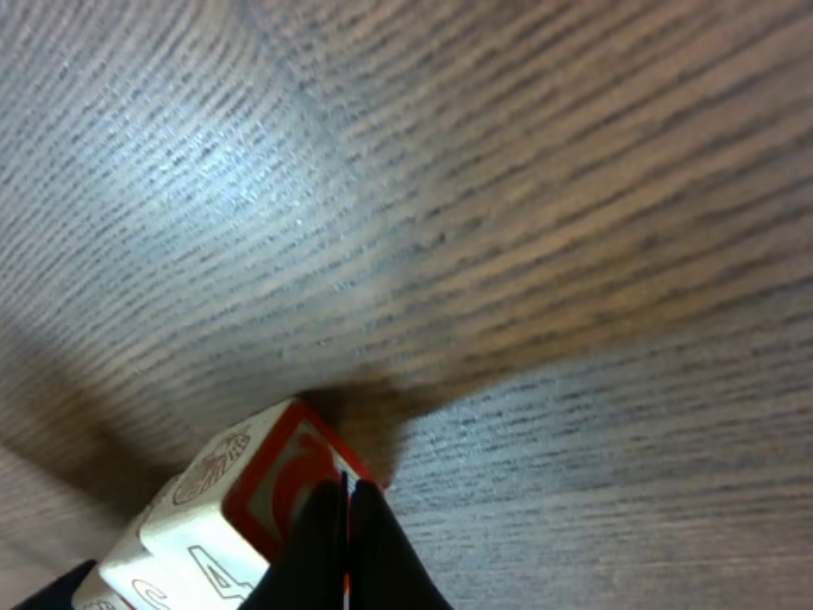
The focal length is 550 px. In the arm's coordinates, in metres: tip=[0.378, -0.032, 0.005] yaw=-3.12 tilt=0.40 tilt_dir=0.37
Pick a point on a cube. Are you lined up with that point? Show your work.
Cube: pixel (219, 522)
Where the gripper would land: (377, 440)
Gap right in the image ≈ -0.016 m
Gap up in the image ≈ 0.003 m
Image right, in the arm's axes = (cos(yaw), sin(yaw)) = (cos(-3.12), sin(-3.12)) = (-1.000, -0.022)
Image up, in the arm's axes = (-sin(yaw), cos(yaw)) = (0.022, -1.000)
Move = gap right · image right + gap up · image up = -0.016 · (-1.000, -0.022) + 0.003 · (0.022, -1.000) = (0.016, -0.003) m
Target = tip + move = (0.378, -0.032) + (0.016, -0.003) = (0.394, -0.035) m
Distance to move = √(0.016² + (-0.003)²) = 0.016 m
Lined up (within 0.02 m)? 0.016 < 0.02, so yes
